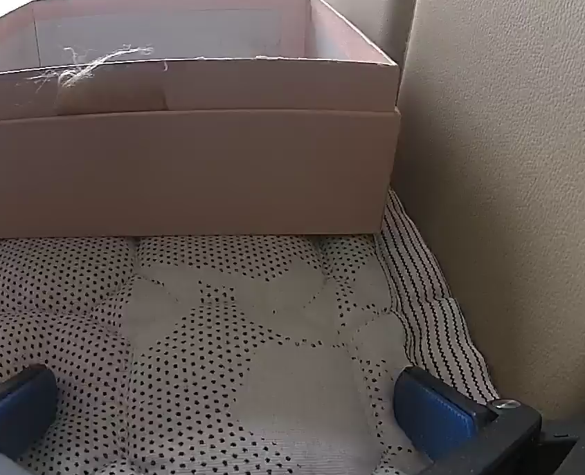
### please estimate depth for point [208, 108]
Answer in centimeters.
I'd estimate 16.6 centimeters.

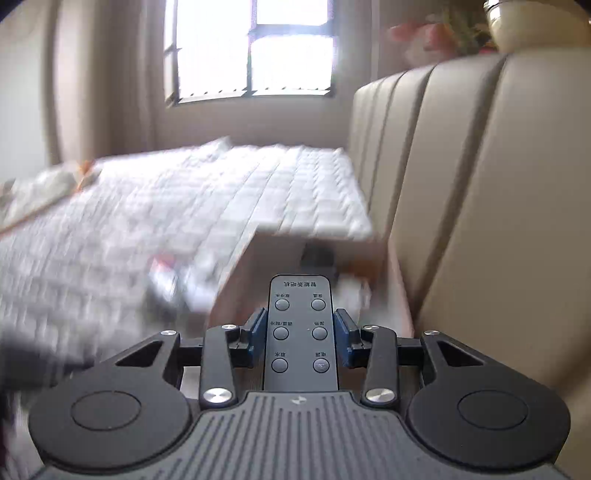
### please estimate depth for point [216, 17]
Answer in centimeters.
I'd estimate 165.0 centimeters.

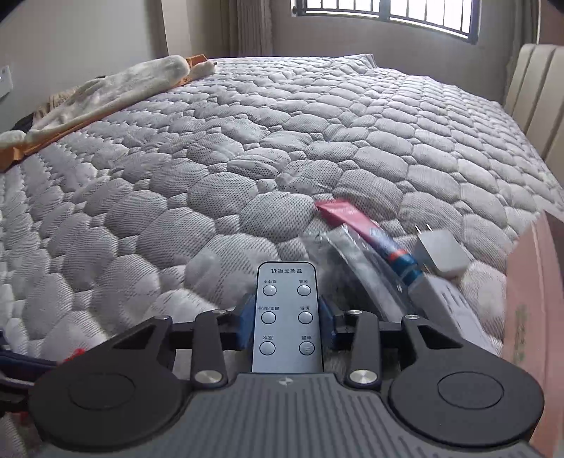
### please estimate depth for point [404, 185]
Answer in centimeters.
I'd estimate 27.1 centimeters.

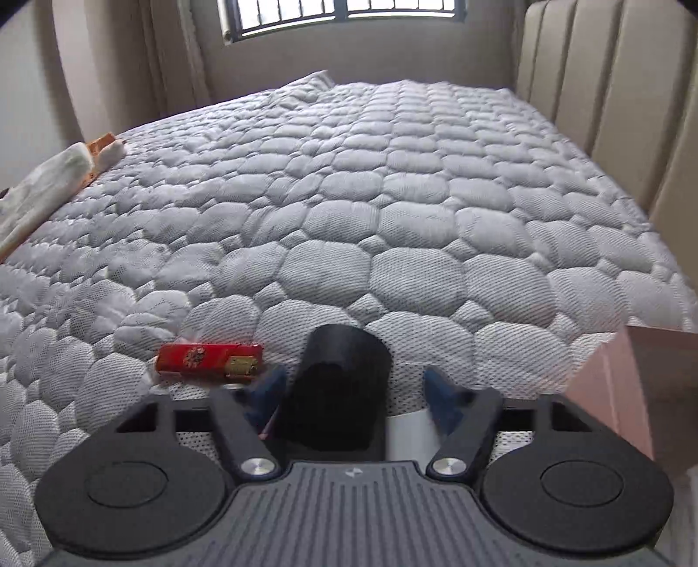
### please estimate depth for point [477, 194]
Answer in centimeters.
I'd estimate 32.0 centimeters.

